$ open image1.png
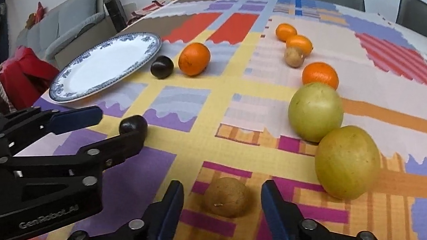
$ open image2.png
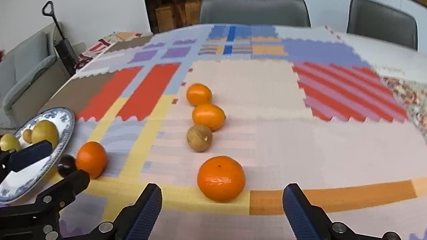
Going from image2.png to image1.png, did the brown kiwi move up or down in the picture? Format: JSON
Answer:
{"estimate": "down"}
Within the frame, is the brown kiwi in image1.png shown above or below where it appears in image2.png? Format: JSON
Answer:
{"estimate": "below"}
